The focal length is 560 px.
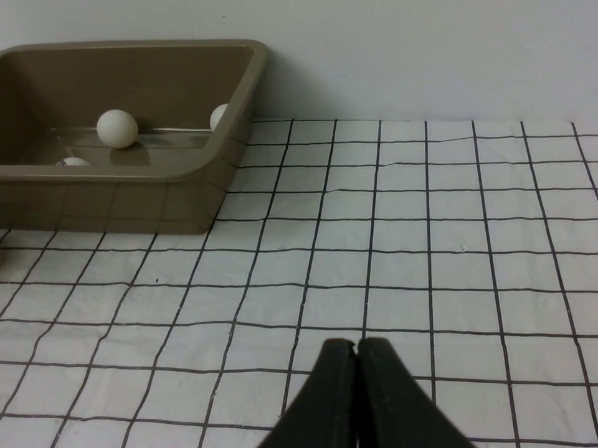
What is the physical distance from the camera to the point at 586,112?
552mm

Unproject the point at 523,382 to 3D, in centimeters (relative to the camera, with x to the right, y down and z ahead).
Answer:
(14.4, 10.2, 35.2)

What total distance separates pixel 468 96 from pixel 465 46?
0.173 feet

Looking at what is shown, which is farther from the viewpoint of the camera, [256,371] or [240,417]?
[256,371]

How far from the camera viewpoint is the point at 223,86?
0.59 meters

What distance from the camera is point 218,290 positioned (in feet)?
1.48

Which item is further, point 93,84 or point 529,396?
point 93,84

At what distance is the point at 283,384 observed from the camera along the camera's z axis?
376mm

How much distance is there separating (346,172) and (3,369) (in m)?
0.33

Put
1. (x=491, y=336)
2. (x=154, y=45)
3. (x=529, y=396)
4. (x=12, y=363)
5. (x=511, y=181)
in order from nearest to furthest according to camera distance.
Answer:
(x=529, y=396) → (x=491, y=336) → (x=12, y=363) → (x=511, y=181) → (x=154, y=45)

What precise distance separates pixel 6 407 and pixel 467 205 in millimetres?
384

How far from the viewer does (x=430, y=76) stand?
1.849 ft

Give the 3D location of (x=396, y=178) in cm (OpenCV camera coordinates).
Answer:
(9.2, -4.3, 52.8)

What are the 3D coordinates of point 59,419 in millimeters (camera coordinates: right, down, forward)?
(-157, 128, 382)

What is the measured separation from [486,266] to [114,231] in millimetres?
320

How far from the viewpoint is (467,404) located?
0.35 metres

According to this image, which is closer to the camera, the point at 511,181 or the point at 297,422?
the point at 297,422

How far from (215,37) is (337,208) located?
22.7 centimetres

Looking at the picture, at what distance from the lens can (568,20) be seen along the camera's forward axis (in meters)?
0.50

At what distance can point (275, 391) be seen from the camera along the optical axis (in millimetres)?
373

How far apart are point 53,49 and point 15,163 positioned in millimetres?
126

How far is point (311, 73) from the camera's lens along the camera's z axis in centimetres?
59.1

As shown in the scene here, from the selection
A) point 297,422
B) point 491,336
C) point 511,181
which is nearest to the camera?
point 297,422
